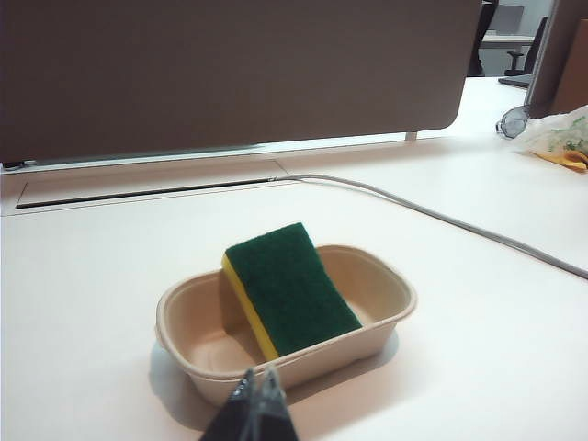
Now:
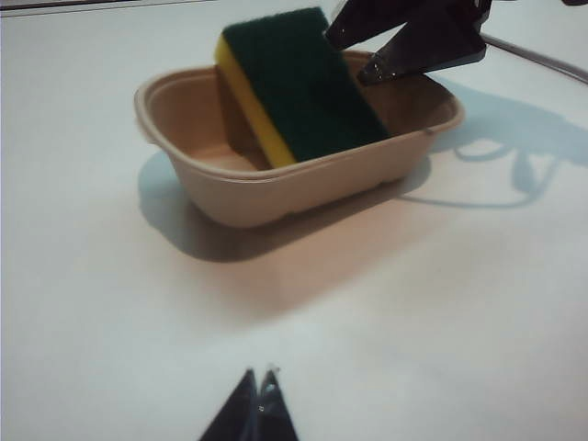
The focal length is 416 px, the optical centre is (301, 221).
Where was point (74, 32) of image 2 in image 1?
[107, 225]
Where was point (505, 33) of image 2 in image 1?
[461, 215]
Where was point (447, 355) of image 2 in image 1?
out of view
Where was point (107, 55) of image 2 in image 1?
[133, 245]
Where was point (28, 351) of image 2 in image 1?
out of view
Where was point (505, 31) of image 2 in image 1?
[461, 213]
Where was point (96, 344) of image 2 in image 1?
out of view
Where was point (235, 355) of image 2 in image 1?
out of view
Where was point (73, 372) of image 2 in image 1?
out of view
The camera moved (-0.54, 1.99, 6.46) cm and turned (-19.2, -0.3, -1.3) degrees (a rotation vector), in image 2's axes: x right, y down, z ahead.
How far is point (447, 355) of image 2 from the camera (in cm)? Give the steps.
Same point in image 1: out of view, so can't triangulate
Depth by eye ~ 19.3 cm
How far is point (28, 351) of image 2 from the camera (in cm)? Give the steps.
Same point in image 1: out of view, so can't triangulate
Depth by eye ~ 18.5 cm
